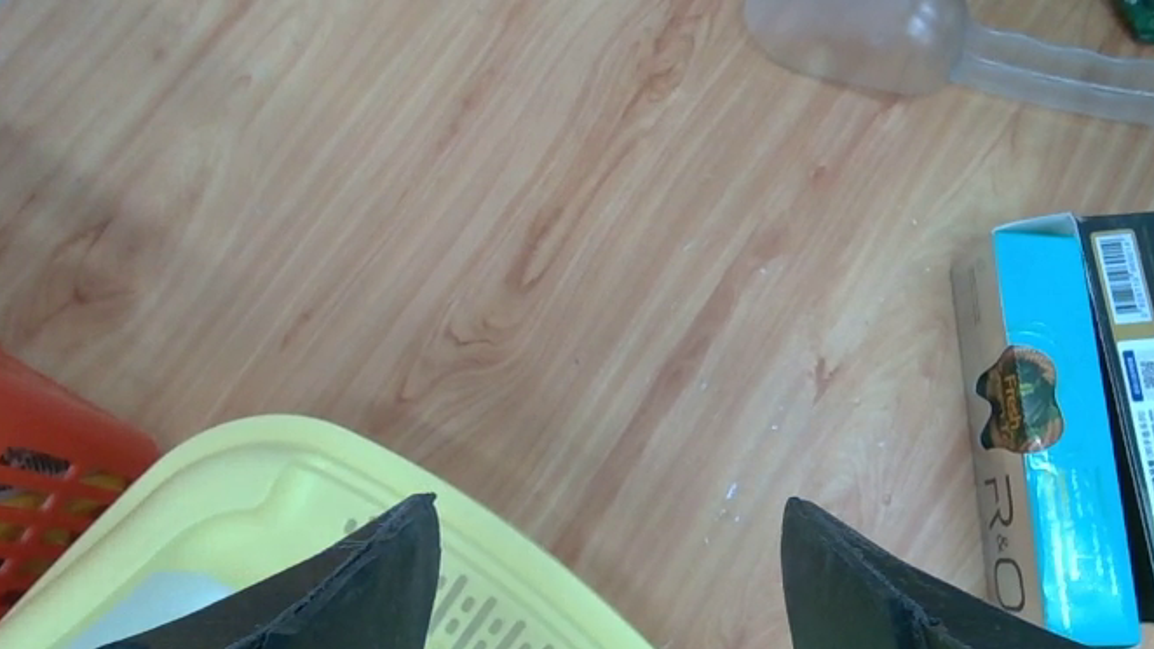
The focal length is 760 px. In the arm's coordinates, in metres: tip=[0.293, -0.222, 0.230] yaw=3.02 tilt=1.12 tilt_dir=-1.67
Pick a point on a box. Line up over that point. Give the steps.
Box: pixel (1107, 466)
Spot straight below the gripper: (632, 564)
Error right in the picture ≈ 0.206 m
Error up in the picture ≈ 0.040 m
Picture right, in the arm's axes = (cos(yaw), sin(yaw)) = (cos(3.02), sin(3.02)) = (-0.993, 0.121)
Picture up, in the arm's axes = (-sin(yaw), cos(yaw)) = (-0.121, -0.993)
Move = error right × picture right + error up × picture up = 0.206 × (-0.993, 0.121) + 0.040 × (-0.121, -0.993) = (-0.209, -0.015) m
Goal = tip + move = (0.293, -0.222) + (-0.209, -0.015) = (0.084, -0.237) m
Distance to move = √((-0.209)² + (-0.015)²) = 0.210 m
Already lined up (within 0.02 m)? 0.210 ≥ 0.02, so no
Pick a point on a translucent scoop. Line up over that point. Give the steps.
Translucent scoop: pixel (875, 44)
Spot straight below the gripper: (632, 564)
Error right in the picture ≈ 0.129 m
Error up in the picture ≈ 0.273 m
Picture right, in the arm's axes = (cos(yaw), sin(yaw)) = (cos(3.02), sin(3.02)) = (-0.993, 0.121)
Picture up, in the arm's axes = (-sin(yaw), cos(yaw)) = (-0.121, -0.993)
Move = error right × picture right + error up × picture up = 0.129 × (-0.993, 0.121) + 0.273 × (-0.121, -0.993) = (-0.161, -0.255) m
Goal = tip + move = (0.293, -0.222) + (-0.161, -0.255) = (0.132, -0.477) m
Distance to move = √((-0.161)² + (-0.255)²) = 0.302 m
Already lined up (within 0.02 m)? 0.302 ≥ 0.02, so no
